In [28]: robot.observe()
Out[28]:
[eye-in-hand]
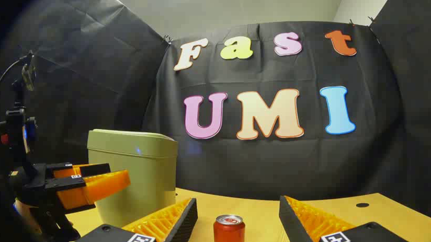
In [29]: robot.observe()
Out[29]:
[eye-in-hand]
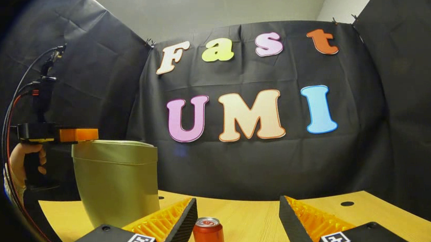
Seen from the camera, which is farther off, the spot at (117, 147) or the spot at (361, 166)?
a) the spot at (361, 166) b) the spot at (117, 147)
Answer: a
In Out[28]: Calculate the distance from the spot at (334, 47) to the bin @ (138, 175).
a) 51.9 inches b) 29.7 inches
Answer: a
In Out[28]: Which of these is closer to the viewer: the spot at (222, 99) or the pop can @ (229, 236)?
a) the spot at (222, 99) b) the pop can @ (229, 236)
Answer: b
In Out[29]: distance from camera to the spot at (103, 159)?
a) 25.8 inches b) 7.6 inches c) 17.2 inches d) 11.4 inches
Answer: d
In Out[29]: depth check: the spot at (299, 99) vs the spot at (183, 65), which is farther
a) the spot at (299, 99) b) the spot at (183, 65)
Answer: b
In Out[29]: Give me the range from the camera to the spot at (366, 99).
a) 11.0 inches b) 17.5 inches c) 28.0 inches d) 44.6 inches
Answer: c
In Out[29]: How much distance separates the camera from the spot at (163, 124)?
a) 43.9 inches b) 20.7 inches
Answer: a
